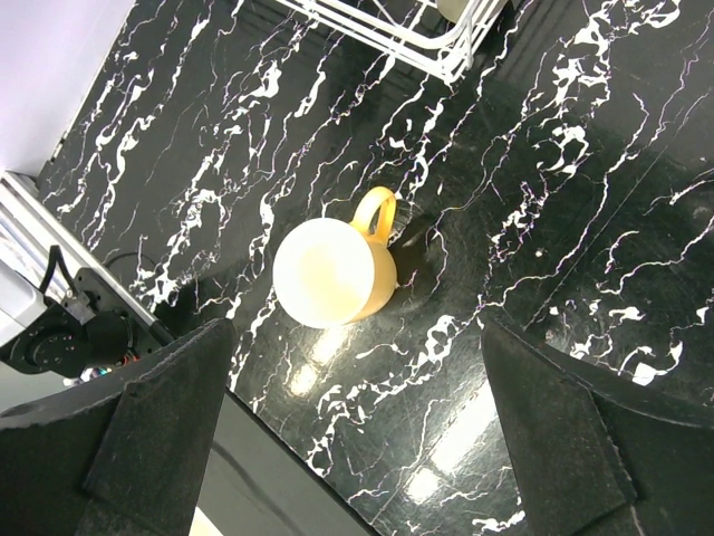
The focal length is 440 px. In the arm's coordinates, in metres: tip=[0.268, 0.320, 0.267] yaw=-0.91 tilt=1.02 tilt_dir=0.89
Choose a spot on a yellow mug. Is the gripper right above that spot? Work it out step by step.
Yellow mug: at (333, 268)
Spot straight below the gripper: (460, 321)
Gap right in the image ≈ -0.076 m
Gap up in the image ≈ 0.040 m
Image right, in the arm's axes = (cos(yaw), sin(yaw)) = (cos(-0.91), sin(-0.91)) = (0.614, -0.790)
Image up, in the arm's axes = (-sin(yaw), cos(yaw)) = (0.790, 0.614)
Move = gap right × image right + gap up × image up = -0.076 × (0.614, -0.790) + 0.040 × (0.790, 0.614) = (-0.015, 0.085) m
New position = tip + move = (0.268, 0.320) + (-0.015, 0.085) = (0.253, 0.405) m
Length of the move = √((-0.015)² + 0.085²) = 0.086 m
Lined up (within 0.02 m)? 0.086 ≥ 0.02, so no
